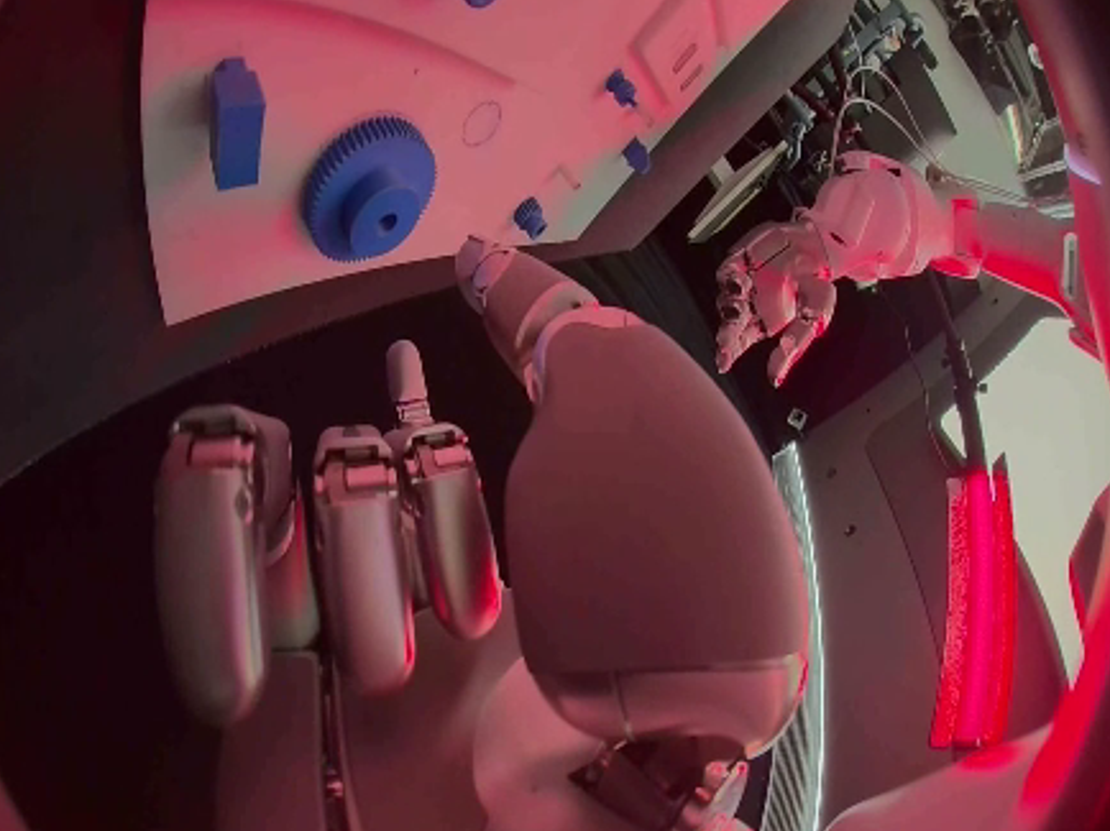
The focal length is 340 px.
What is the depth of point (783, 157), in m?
1.068
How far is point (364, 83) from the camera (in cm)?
9.9
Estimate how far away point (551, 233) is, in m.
0.338
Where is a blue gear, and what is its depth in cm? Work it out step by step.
Position in the image: (374, 182)
Edges: (317, 242), (420, 139)
Span in pixels = sqrt((420 - 317)^2 + (242 - 139)^2) = 146 px
True span: about 5.6 cm
Depth = focal length * true span / span in pixels = 340 * 5.6 / 146 = 13.0 cm
